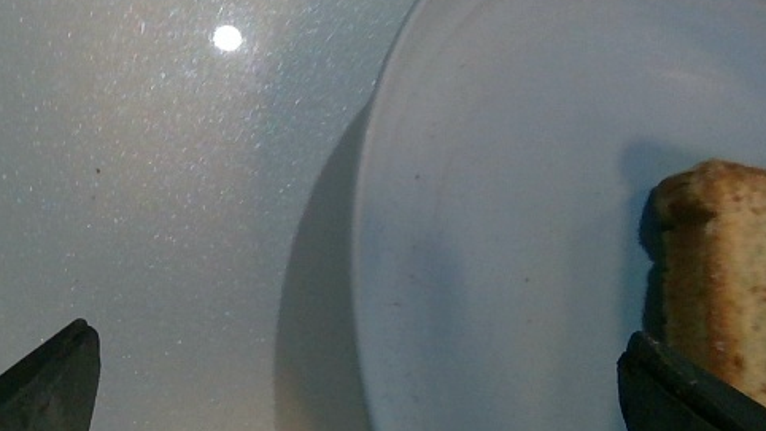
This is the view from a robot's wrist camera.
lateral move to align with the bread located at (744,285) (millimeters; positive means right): +85
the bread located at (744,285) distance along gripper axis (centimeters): 2.9
